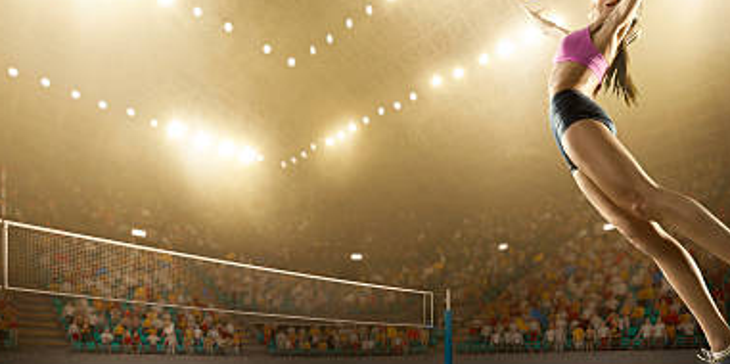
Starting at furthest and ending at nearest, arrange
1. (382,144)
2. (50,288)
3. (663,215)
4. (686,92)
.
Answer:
(382,144), (686,92), (50,288), (663,215)

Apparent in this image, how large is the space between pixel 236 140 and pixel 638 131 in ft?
32.2

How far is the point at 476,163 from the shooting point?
15.8 meters

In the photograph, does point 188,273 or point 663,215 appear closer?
point 663,215

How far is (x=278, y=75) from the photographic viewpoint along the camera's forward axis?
586 inches

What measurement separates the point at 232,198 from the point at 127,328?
6.42 m

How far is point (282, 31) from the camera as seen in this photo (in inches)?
534

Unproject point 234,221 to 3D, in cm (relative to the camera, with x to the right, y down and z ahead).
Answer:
(-338, 102, 1854)

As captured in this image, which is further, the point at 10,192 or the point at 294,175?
the point at 294,175

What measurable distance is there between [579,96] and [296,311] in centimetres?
1230

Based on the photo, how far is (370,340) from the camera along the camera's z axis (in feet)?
43.5

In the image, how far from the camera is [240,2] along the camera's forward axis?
42.3 feet

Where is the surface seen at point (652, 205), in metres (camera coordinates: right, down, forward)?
(0.98, 0.08, 2.24)

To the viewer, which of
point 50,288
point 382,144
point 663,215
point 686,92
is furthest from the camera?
point 382,144

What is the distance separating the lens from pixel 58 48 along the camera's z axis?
1440 centimetres

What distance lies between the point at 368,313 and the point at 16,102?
9.00m

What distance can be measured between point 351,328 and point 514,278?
3.30m

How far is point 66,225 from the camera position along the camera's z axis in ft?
50.3

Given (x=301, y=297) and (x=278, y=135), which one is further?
(x=278, y=135)

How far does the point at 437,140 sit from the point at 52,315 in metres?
8.39

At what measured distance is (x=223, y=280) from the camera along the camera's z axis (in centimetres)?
1540

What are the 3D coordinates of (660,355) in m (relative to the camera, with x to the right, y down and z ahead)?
(4.24, 2.50, 9.55)

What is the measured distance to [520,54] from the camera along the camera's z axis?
13.4 m
